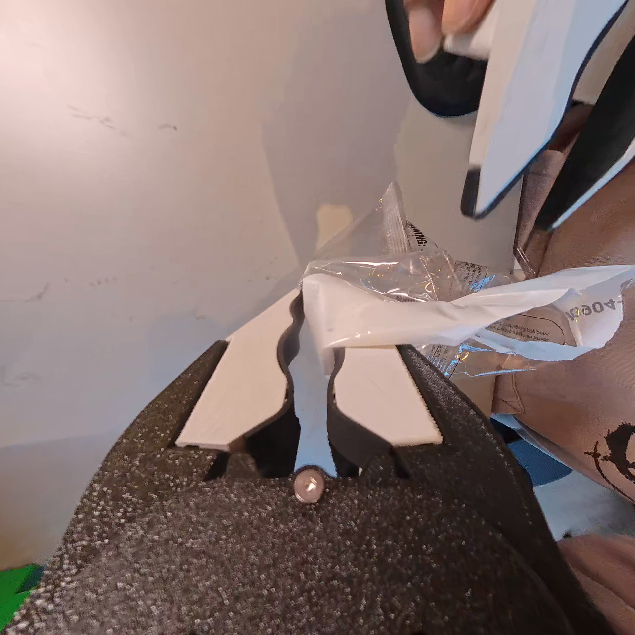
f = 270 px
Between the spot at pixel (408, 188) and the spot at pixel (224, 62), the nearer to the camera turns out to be the spot at pixel (224, 62).
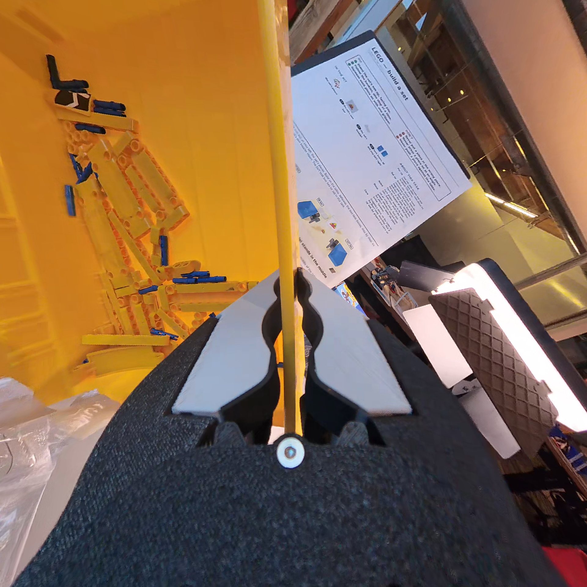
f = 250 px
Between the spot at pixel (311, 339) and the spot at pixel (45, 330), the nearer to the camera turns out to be the spot at pixel (311, 339).
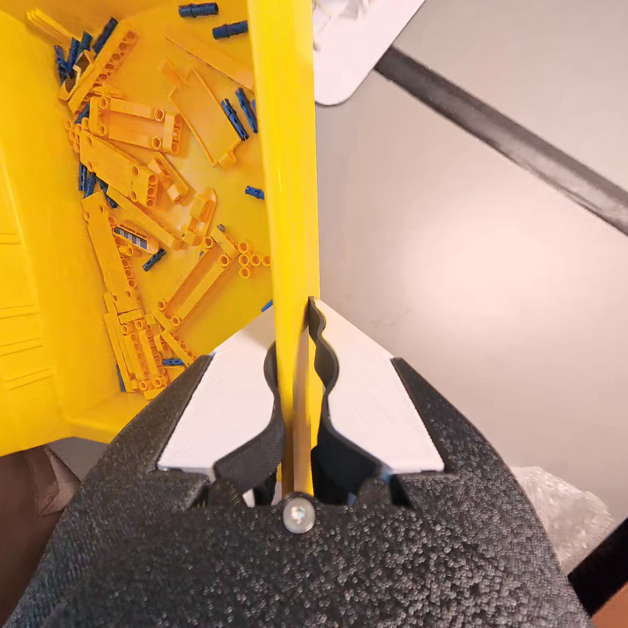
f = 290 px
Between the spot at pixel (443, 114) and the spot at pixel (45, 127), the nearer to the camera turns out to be the spot at pixel (45, 127).
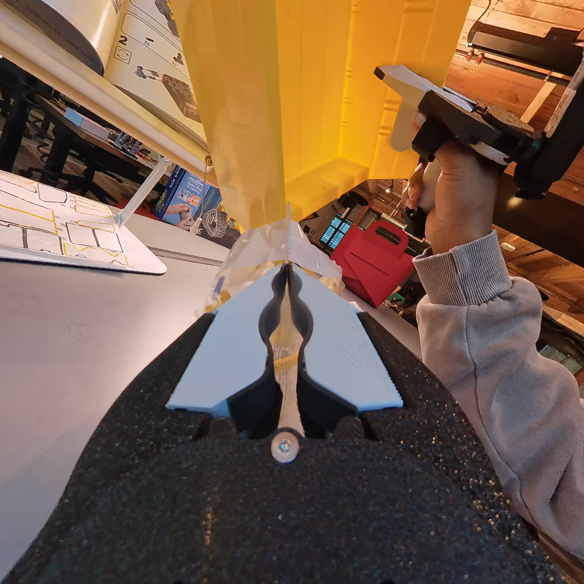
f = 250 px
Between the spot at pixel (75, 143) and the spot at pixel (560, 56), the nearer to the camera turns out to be the spot at pixel (75, 143).
